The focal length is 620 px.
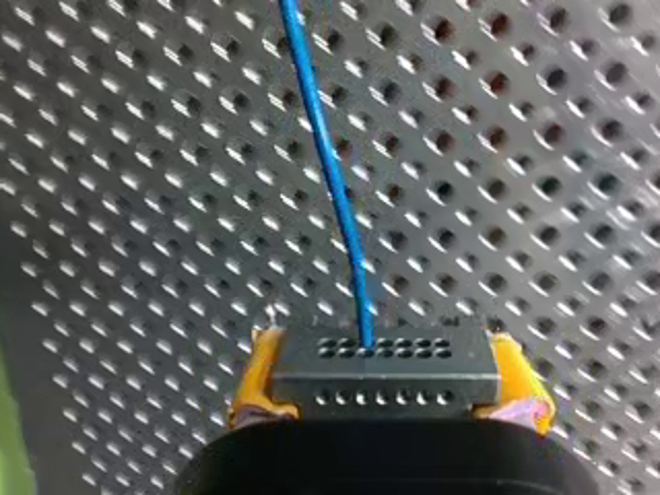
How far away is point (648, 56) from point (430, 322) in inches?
5.13

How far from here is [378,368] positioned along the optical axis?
0.347ft

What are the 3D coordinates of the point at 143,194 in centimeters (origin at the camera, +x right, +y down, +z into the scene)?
(-7.9, -2.2, 27.4)

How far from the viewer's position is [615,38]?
0.21 meters

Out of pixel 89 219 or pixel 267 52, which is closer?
pixel 267 52

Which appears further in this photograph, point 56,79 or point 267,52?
point 56,79

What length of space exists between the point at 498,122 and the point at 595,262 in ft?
0.22

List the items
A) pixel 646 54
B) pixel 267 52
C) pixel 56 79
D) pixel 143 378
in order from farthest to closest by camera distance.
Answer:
pixel 143 378 > pixel 56 79 > pixel 267 52 > pixel 646 54

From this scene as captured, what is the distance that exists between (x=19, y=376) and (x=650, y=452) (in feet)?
0.99

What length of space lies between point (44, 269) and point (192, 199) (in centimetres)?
8.5

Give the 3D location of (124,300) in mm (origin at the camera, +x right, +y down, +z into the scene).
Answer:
(-94, 24, 295)

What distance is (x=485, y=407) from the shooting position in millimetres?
105

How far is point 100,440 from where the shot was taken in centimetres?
32.8

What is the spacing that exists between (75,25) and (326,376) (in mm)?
211

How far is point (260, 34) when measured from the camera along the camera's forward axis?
240 millimetres

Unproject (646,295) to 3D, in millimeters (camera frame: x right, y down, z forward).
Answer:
(125, 19, 237)

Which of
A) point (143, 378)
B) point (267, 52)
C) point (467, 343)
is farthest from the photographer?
point (143, 378)

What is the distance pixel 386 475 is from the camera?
2.94 inches

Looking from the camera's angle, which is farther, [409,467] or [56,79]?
[56,79]

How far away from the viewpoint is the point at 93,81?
0.26m

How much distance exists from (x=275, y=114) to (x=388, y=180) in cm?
5.2

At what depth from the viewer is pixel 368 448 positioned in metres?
0.08

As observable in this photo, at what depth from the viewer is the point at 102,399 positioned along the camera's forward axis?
0.32 meters
